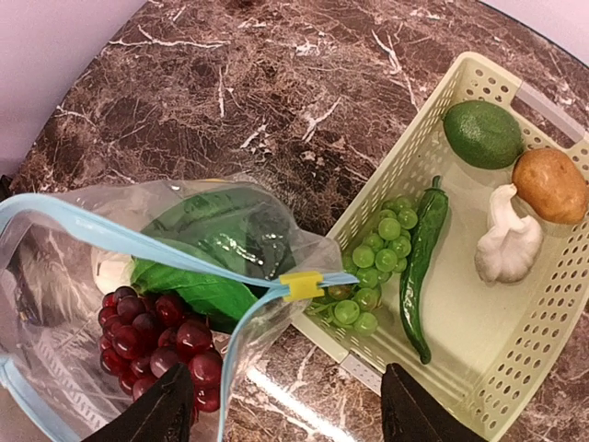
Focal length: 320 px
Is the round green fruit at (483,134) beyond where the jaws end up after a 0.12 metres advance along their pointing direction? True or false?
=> True.
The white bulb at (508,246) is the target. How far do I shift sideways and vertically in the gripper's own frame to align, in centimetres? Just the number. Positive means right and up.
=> 20.4, -3.7
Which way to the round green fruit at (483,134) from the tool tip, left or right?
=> right
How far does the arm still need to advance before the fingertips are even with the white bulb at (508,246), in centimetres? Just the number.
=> 14.6
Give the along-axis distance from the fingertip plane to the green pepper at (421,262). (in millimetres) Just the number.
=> 155
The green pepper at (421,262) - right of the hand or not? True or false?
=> True.
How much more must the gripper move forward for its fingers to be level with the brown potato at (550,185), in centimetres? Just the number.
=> 15.2
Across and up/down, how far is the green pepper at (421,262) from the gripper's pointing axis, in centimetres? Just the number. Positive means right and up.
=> 11.8, -5.6
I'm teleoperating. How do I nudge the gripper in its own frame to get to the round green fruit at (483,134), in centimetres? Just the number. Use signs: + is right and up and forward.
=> 17.8, 5.5, 19.0
